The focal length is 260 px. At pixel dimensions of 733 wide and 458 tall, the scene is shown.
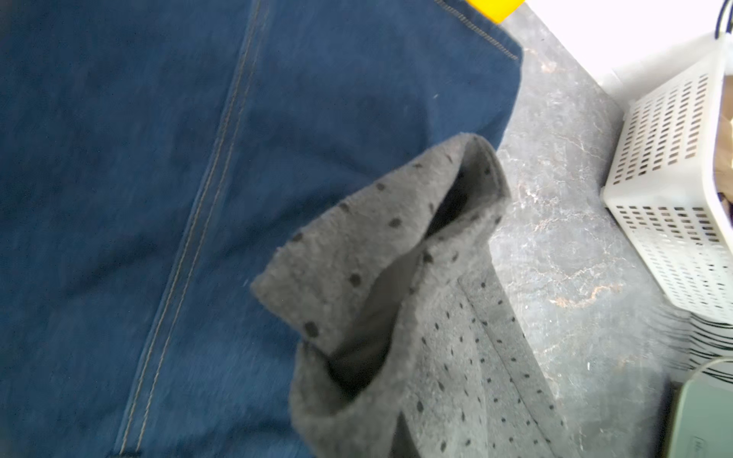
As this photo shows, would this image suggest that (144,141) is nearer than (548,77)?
Yes

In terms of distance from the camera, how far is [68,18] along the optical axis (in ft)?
0.421

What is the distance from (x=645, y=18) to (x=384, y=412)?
1.749ft

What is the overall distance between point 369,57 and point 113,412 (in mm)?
255

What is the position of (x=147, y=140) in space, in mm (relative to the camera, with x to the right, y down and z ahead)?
(-117, -45, 138)

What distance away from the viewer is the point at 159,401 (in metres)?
0.131

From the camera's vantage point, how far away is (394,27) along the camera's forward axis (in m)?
0.212

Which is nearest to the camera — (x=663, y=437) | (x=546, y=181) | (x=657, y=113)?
(x=546, y=181)

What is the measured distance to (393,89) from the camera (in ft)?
0.684

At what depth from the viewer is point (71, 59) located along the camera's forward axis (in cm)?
12.7

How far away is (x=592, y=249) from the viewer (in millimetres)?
349

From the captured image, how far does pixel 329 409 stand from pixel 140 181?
14.7cm

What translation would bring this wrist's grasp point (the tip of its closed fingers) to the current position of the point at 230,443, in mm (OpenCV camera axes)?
(-75, 61, 47)

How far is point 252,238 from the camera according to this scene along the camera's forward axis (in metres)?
0.158

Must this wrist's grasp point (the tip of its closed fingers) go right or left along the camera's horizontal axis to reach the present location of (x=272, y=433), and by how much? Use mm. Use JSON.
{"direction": "left", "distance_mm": 56}

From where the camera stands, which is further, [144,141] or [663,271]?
[663,271]

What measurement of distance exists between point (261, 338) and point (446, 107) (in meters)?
0.225

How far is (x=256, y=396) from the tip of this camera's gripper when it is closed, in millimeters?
96

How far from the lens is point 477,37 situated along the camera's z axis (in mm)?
240

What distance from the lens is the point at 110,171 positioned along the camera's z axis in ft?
0.428

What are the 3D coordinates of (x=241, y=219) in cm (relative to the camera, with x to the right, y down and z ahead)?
(-7.5, -0.6, 15.6)

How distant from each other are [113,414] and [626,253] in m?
0.589

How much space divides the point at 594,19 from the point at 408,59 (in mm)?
325

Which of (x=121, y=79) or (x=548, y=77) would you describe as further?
(x=548, y=77)

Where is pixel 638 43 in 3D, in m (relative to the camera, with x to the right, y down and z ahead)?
(0.381, -0.242, 0.355)

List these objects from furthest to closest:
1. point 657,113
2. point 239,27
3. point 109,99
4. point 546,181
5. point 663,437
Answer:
point 663,437, point 657,113, point 546,181, point 239,27, point 109,99

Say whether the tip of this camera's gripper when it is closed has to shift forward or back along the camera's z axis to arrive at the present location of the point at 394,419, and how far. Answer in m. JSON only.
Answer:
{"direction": "back", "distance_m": 0.030}
